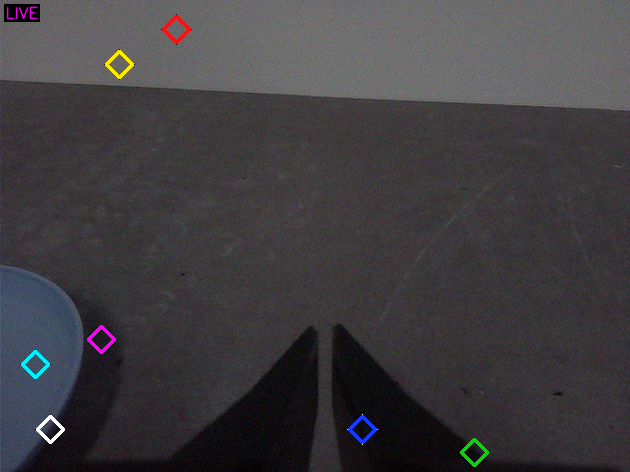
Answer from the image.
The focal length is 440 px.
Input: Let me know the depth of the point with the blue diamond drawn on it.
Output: 7.6cm
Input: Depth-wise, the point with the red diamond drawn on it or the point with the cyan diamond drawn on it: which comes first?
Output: the point with the cyan diamond drawn on it
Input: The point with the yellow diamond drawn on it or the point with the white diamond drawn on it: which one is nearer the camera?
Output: the point with the white diamond drawn on it
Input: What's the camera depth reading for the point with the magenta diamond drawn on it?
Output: 27.3cm
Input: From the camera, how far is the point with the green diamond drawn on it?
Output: 6.9cm
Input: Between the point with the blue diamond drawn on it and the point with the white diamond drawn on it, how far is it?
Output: 18.1cm
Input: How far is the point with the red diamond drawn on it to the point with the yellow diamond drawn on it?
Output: 11.1cm
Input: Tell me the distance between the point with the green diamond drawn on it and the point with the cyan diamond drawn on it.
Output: 26.3cm
